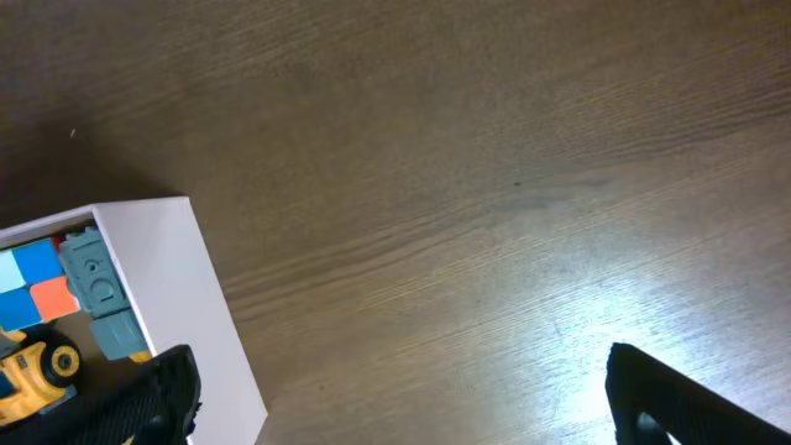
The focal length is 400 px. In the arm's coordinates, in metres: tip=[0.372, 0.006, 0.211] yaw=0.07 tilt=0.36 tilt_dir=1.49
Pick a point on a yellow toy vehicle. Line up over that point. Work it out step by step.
Yellow toy vehicle: at (40, 368)
Going straight down, the gripper lands at: (377, 244)
Error right in the image ~ -0.232 m
Error up in the image ~ -0.081 m
Image right, in the arm's axes = (cos(yaw), sin(yaw)) = (cos(0.07), sin(0.07)) = (0.998, 0.070)
Image up, in the arm's axes = (-sin(yaw), cos(yaw)) = (-0.070, 0.998)
Move = error right * image right + error up * image up = -0.232 * (0.998, 0.070) + (-0.081) * (-0.070, 0.998) = (-0.226, -0.097) m
Goal = tip + move = (0.372, 0.006) + (-0.226, -0.097) = (0.146, -0.091) m
Length of the move = sqrt((-0.226)**2 + (-0.097)**2) = 0.246 m
Lined up already (within 0.02 m)? 0.246 >= 0.02, so no
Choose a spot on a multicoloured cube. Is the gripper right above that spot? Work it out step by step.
Multicoloured cube: at (37, 298)
Going straight down, the gripper lands at: (377, 244)
Error right in the image ~ -0.217 m
Error up in the image ~ -0.028 m
Image right, in the arm's axes = (cos(yaw), sin(yaw)) = (cos(0.07), sin(0.07)) = (0.998, 0.070)
Image up, in the arm's axes = (-sin(yaw), cos(yaw)) = (-0.070, 0.998)
Move = error right * image right + error up * image up = -0.217 * (0.998, 0.070) + (-0.028) * (-0.070, 0.998) = (-0.215, -0.043) m
Goal = tip + move = (0.372, 0.006) + (-0.215, -0.043) = (0.157, -0.037) m
Length of the move = sqrt((-0.215)**2 + (-0.043)**2) = 0.219 m
Lined up (within 0.02 m)? 0.219 >= 0.02, so no
